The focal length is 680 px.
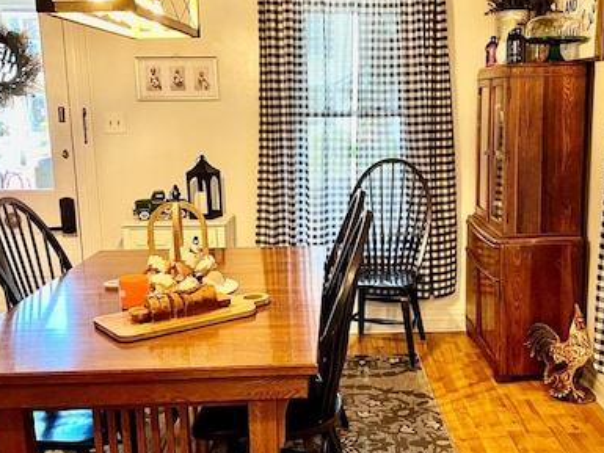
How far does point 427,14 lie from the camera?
3.67 m

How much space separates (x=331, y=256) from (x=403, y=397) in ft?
2.43

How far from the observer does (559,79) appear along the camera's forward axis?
119 inches

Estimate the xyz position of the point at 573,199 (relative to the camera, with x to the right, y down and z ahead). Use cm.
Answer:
(127, -13, 311)

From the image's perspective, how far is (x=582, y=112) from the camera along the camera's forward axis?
3.04m

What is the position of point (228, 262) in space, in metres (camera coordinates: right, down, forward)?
(-0.29, 0.14, 2.77)

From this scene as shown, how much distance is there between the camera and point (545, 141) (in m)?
3.05

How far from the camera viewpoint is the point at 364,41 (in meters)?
3.75

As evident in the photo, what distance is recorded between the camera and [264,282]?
2439 mm

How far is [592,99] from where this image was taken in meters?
3.04

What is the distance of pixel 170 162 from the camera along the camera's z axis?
399 centimetres

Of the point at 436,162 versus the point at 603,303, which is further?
the point at 436,162

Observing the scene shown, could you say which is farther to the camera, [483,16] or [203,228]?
[483,16]

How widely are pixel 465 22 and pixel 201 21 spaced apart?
1.46 m

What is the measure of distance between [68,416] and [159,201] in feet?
5.68

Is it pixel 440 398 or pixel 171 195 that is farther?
pixel 171 195

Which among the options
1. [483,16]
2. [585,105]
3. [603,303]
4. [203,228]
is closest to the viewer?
[203,228]

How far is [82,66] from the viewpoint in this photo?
389cm

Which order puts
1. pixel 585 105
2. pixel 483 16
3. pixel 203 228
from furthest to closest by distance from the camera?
pixel 483 16 > pixel 585 105 > pixel 203 228

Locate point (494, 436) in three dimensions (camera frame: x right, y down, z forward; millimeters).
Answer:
(786, 856, 2722)

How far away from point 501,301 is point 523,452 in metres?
0.79

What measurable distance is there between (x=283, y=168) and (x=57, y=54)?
1375 mm

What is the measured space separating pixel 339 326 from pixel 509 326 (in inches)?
60.4
